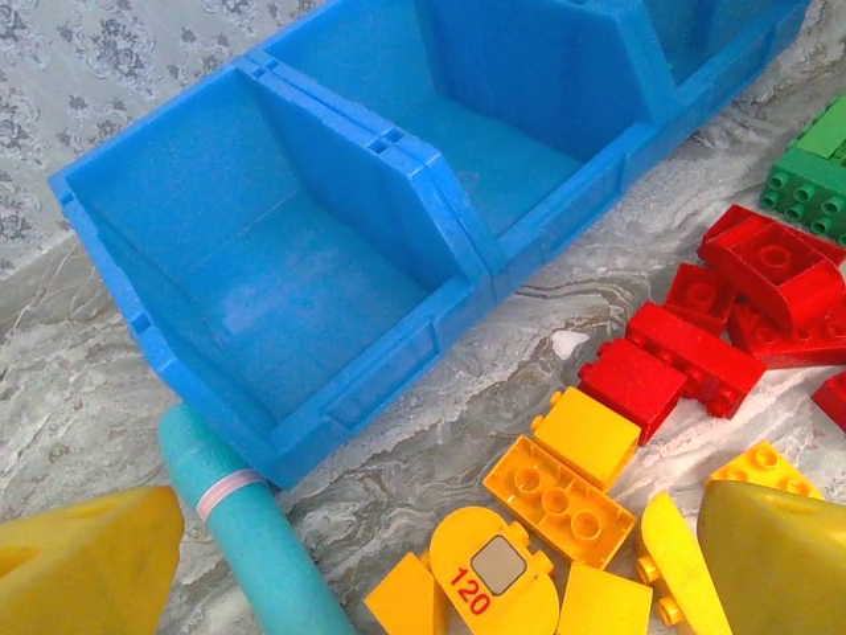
Query: Suppose the picture is mirrored top-to-bottom. Is the teal cylinder at pixel [253, 543] then to the right or left of the orange legos?
Result: Left
Query: If a tool must reach the teal cylinder at pixel [253, 543] from the side facing the orange legos, is that right or left, from the camera's view?
Result: Right
